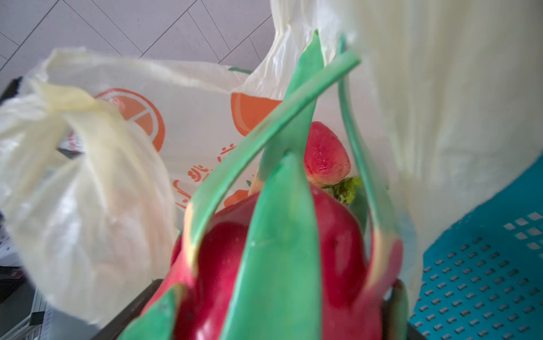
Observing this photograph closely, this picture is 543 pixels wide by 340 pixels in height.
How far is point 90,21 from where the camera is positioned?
382mm

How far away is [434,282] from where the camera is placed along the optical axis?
0.724 ft

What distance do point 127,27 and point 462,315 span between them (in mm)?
701

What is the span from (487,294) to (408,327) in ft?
0.795

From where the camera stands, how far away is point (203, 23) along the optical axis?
45.2 centimetres

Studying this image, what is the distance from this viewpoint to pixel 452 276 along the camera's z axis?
0.710 ft

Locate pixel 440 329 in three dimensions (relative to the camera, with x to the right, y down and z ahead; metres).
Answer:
(0.191, 0.155, 0.206)

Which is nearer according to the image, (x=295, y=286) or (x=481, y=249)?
(x=295, y=286)

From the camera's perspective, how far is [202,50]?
49.0 cm

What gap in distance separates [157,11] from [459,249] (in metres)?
0.644

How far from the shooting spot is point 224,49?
0.509 m

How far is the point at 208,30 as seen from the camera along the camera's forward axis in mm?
465

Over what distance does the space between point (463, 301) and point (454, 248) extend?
0.051 metres

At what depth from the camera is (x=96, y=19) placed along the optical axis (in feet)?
1.256

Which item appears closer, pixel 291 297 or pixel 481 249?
pixel 291 297

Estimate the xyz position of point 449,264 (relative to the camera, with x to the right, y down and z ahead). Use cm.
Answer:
(21.5, 9.5, 22.1)
